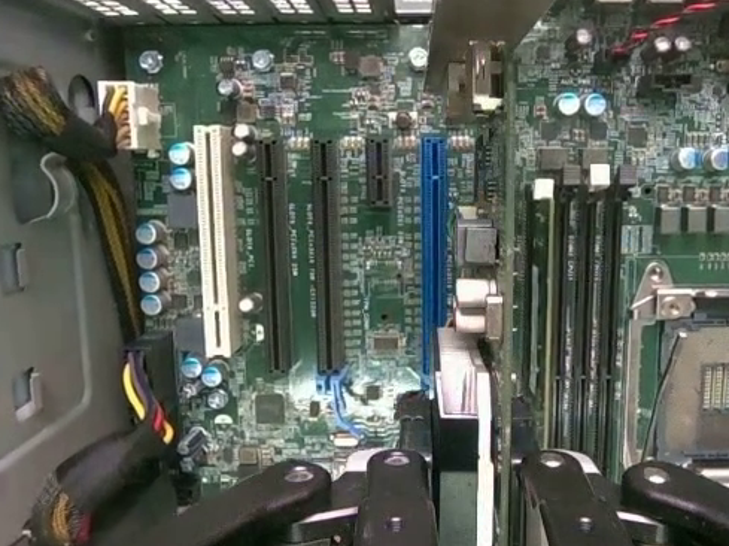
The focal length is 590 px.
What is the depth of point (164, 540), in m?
0.082
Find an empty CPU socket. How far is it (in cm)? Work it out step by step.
Pixel: (716, 379)
Edges: (714, 466), (724, 283)
Size in the image = √((724 − 714)² + (466 − 283)²) = 183 px
Real size ≈ 7.6 cm
Depth = focal length × real size / size in the image = 590 × 7.6 / 183 = 24.5 cm
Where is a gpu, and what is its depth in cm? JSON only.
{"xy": [461, 394], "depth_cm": 12.6}
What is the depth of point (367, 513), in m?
0.087
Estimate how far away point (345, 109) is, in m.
0.221
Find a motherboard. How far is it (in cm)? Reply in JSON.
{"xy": [339, 70], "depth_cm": 21.9}
